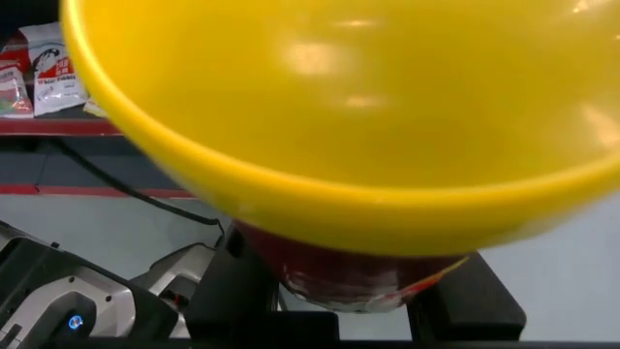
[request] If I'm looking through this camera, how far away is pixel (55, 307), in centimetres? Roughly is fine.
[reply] 41 centimetres
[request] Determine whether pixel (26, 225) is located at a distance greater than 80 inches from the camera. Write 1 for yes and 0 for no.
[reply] 0
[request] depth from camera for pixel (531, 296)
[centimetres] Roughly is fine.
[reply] 108 centimetres
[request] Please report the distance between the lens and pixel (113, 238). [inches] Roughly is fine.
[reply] 47 inches
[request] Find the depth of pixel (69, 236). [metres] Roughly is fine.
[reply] 1.21 metres
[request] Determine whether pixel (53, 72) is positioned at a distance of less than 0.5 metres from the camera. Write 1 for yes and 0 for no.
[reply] 0
